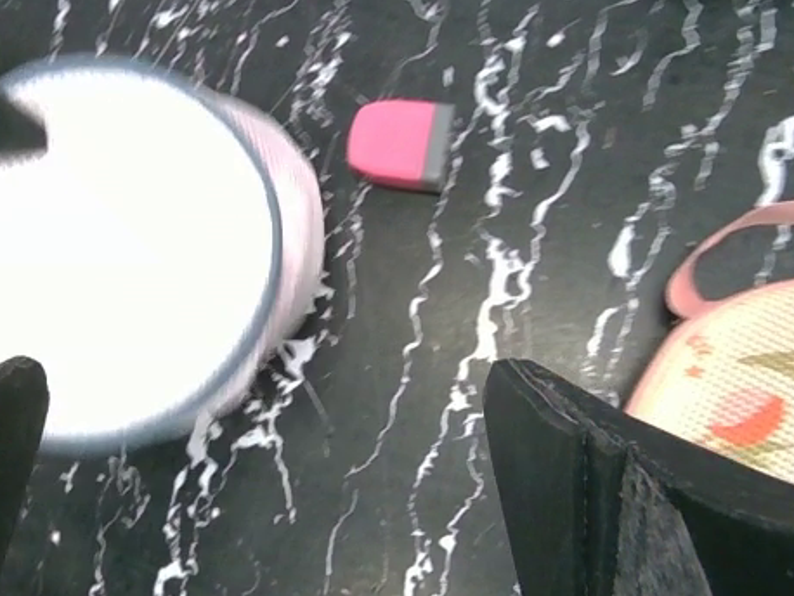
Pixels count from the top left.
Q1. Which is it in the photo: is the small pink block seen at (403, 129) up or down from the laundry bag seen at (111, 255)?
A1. up

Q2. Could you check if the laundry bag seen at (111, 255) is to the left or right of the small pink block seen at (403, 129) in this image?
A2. left

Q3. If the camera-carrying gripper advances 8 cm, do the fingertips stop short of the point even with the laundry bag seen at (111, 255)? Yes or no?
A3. yes

